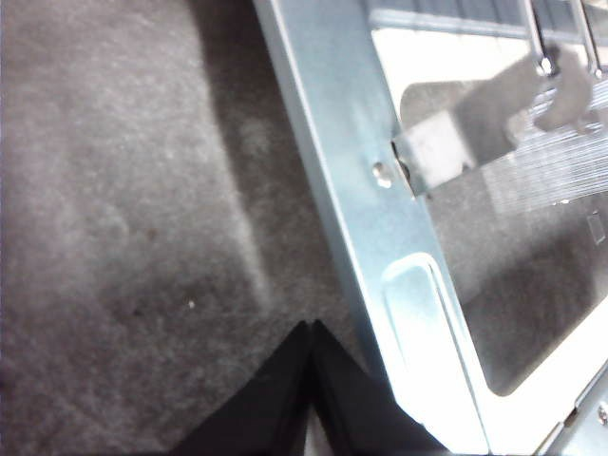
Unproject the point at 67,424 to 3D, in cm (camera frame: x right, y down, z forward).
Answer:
(-5.1, 4.1, 9.2)

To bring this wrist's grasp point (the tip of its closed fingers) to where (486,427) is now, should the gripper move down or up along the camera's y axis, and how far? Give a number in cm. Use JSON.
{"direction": "down", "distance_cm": 2.0}

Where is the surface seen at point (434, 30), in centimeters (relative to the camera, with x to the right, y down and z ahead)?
(5.3, -8.6, 18.7)

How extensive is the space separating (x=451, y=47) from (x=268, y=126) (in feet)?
0.354

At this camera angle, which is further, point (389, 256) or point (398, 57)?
point (398, 57)

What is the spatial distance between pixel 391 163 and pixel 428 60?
102 millimetres

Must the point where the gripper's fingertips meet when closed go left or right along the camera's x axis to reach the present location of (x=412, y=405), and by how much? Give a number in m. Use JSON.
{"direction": "right", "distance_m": 0.021}

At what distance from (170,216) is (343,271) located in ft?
0.161

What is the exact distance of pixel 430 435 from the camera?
0.221 ft

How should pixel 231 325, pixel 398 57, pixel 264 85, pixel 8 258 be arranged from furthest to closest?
1. pixel 398 57
2. pixel 264 85
3. pixel 231 325
4. pixel 8 258

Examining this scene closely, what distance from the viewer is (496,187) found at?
210mm

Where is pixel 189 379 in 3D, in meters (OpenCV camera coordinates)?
(-0.030, 0.038, 0.108)

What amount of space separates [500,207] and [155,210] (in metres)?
0.164

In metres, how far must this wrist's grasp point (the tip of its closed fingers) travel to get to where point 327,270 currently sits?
0.024

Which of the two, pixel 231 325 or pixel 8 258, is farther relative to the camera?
pixel 231 325

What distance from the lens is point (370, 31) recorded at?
0.110m

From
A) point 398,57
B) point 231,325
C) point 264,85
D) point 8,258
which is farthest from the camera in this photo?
point 398,57

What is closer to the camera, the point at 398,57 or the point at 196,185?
the point at 196,185

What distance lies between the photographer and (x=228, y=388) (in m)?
0.114

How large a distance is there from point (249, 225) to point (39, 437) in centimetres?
6.9

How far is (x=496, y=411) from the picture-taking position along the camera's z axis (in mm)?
110

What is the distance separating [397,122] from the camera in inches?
4.27

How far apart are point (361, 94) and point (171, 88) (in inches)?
2.11

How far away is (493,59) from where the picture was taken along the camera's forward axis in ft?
0.711

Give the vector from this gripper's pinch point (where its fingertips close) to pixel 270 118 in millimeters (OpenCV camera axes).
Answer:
(-14, -65, 15)

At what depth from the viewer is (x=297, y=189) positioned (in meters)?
0.139

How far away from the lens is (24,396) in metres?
0.088
